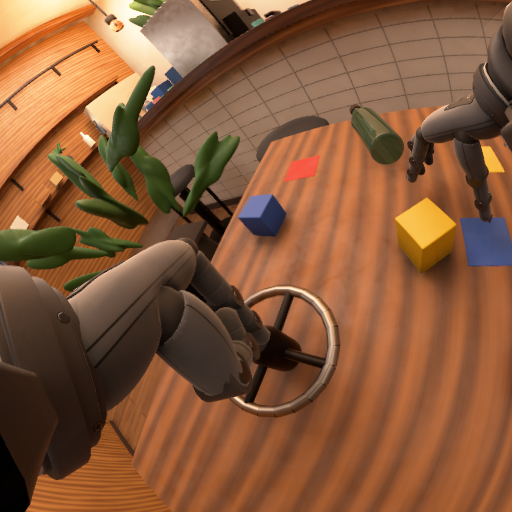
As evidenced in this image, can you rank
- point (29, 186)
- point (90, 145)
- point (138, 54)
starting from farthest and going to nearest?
point (138, 54), point (90, 145), point (29, 186)

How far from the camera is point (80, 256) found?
39.20 inches

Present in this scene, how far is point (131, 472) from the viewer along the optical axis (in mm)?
860

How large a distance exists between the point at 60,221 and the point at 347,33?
251.8cm

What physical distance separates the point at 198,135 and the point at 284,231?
60.14 inches

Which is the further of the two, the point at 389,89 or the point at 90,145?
the point at 90,145

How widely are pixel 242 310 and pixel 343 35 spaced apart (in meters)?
1.259

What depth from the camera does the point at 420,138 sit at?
0.184m

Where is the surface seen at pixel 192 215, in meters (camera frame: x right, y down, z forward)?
(-0.748, -0.477, 2.608)

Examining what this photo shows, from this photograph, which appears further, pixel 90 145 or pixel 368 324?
pixel 90 145

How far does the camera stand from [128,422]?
1.352 meters

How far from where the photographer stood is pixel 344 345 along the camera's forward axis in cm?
23.7

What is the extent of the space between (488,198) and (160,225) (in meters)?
2.891

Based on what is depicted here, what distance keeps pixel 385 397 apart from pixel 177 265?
0.232 metres

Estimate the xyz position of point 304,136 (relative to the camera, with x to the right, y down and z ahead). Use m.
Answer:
(0.132, -0.326, 0.559)

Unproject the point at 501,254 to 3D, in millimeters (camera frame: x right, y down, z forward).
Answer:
(296, -2, 163)

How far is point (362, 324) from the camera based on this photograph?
0.782 feet

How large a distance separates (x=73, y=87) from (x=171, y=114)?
4.944ft

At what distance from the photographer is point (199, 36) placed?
0.903 metres

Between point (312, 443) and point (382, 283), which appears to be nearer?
point (312, 443)

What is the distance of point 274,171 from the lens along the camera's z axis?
20.95 inches

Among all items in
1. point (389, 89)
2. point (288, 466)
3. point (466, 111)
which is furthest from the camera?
point (389, 89)

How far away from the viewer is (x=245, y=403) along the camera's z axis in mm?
189
